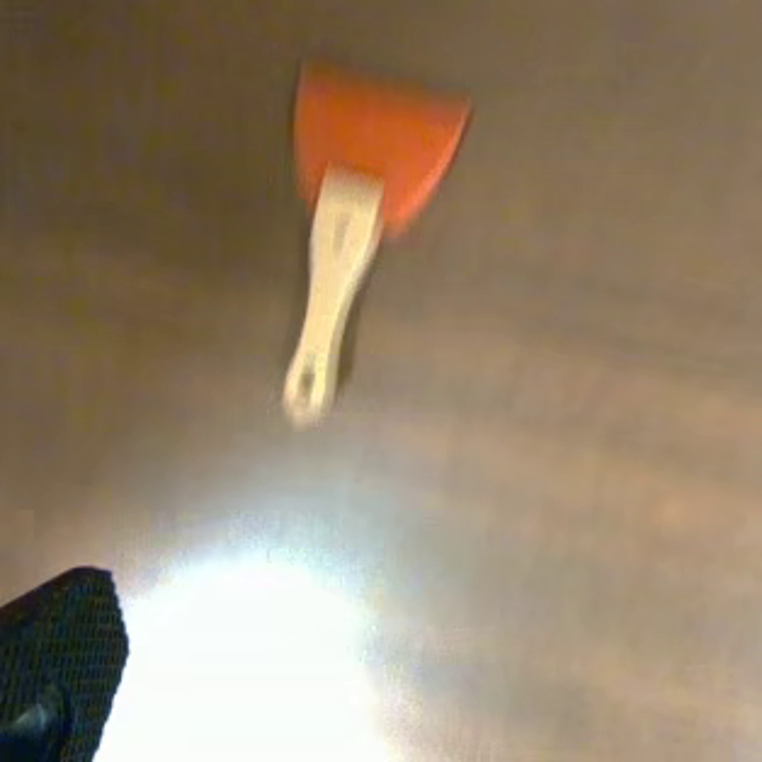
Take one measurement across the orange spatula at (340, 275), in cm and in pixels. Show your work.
Real size ~ 19.5 cm
Opposite edges: (305, 426), (386, 86)
Apparent size = sqrt((386 - 305)**2 + (426 - 86)**2) = 350 px
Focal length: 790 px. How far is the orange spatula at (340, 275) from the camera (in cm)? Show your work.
Distance = focal length * real size / apparent size = 790 * 19.5 / 350 = 44.0 cm
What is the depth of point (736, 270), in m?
0.390
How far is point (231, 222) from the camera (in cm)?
45.6
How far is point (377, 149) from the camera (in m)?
0.422
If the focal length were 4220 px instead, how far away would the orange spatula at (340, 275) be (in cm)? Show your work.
Distance = focal length * real size / apparent size = 4220 * 19.5 / 350 = 235.1 cm
